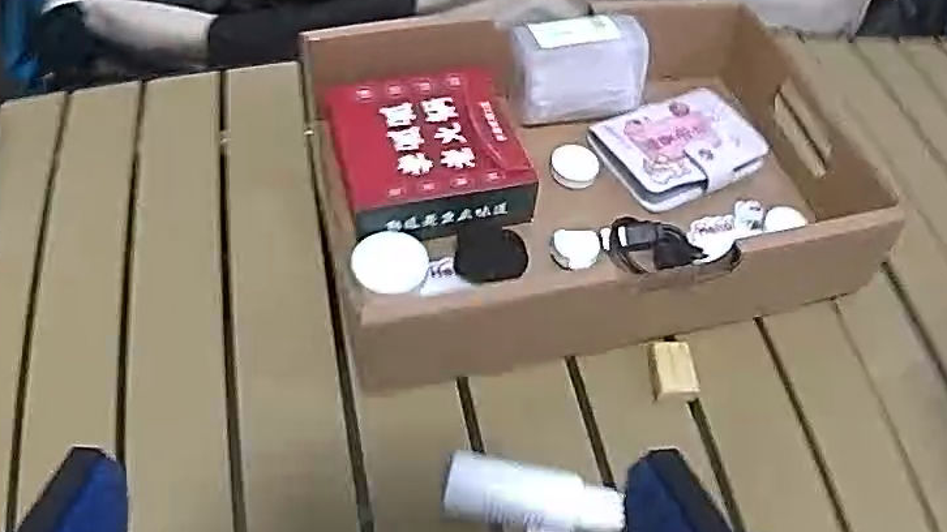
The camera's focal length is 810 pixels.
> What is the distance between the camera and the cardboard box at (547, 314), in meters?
0.359 m
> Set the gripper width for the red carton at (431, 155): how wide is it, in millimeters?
105 mm
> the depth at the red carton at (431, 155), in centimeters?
44.6 cm
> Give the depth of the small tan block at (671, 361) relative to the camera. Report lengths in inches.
15.2 in
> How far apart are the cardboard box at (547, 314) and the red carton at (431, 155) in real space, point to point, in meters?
0.128 m
